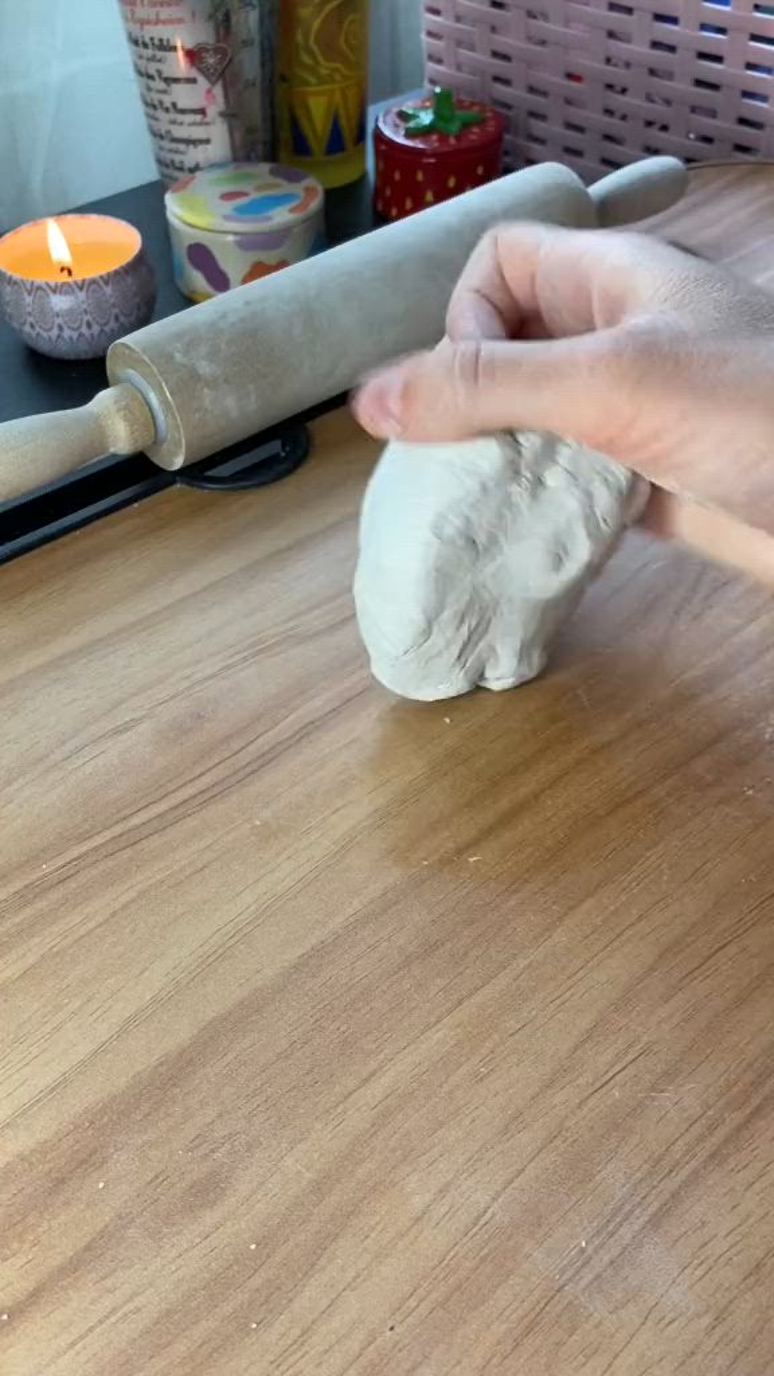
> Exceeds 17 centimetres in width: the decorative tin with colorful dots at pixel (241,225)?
Nope
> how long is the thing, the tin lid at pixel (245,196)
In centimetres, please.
My estimate is 7.2 centimetres.
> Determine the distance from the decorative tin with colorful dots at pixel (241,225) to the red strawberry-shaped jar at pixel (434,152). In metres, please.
approx 0.126 metres
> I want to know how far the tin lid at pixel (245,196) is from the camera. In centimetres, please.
Looks like 87.6 centimetres.
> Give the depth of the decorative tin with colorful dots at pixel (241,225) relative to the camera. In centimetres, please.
It's 86.1 centimetres away.
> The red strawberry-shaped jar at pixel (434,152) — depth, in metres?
0.932 metres or so.
